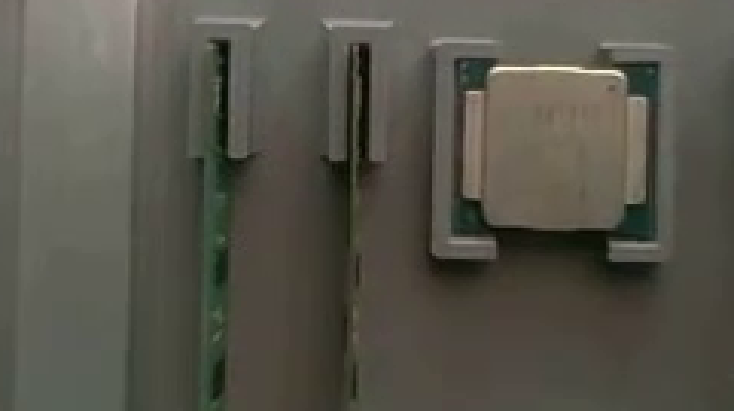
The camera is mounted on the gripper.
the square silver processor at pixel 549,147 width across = 43 mm
